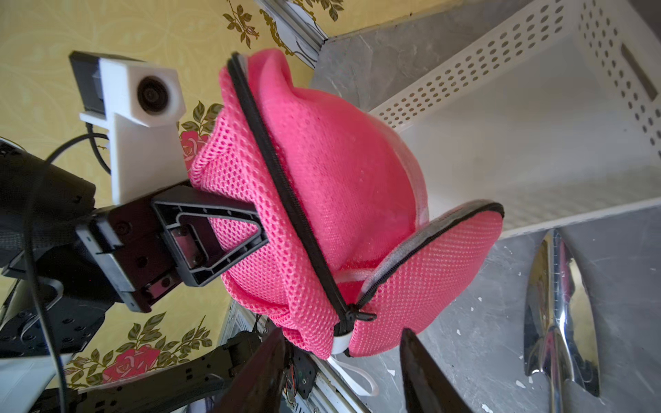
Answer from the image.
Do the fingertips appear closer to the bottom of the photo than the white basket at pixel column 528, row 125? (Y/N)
Y.
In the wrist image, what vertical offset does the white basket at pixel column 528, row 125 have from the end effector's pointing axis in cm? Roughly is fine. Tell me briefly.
4cm up in the tool frame.
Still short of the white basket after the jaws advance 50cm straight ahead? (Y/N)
N
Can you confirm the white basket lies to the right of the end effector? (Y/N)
Y
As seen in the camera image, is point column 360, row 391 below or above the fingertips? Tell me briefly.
Point column 360, row 391 appears below the fingertips in the camera image.
